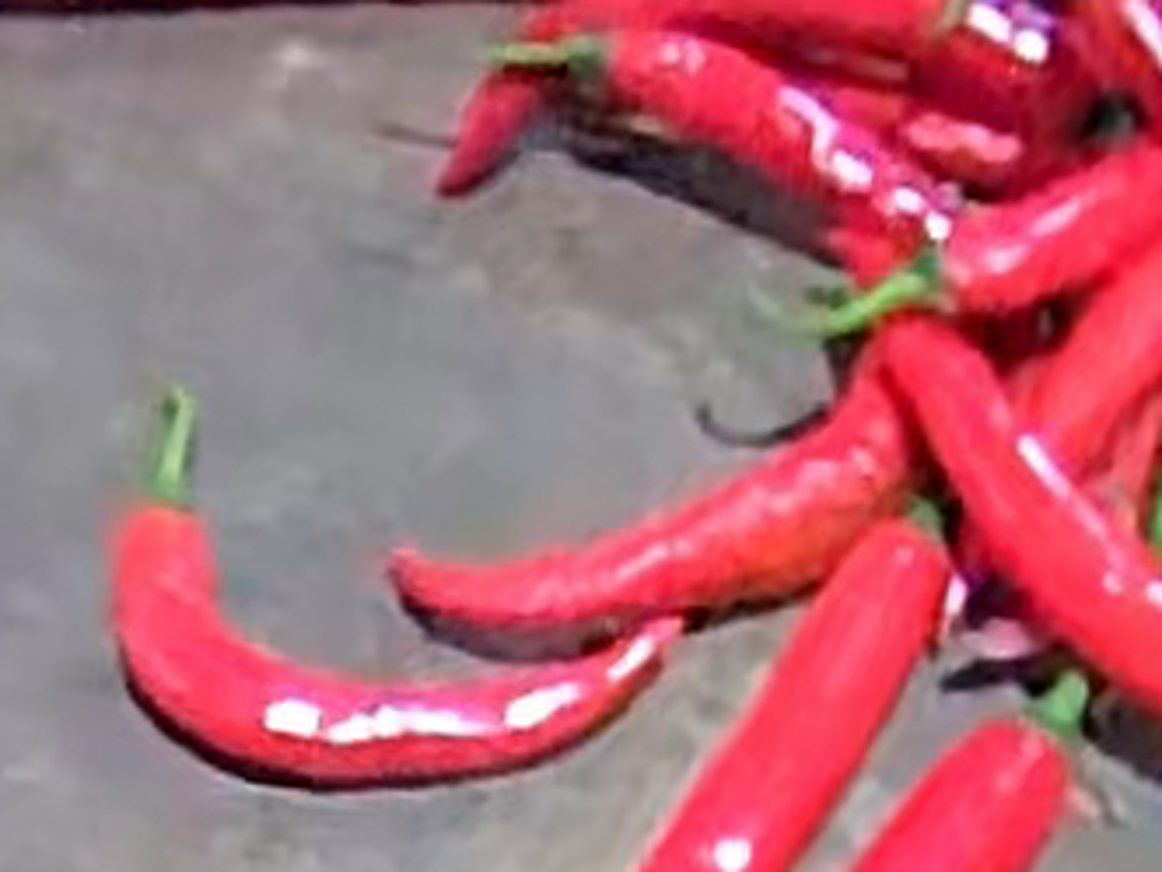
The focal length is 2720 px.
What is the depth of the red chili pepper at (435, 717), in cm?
45.3
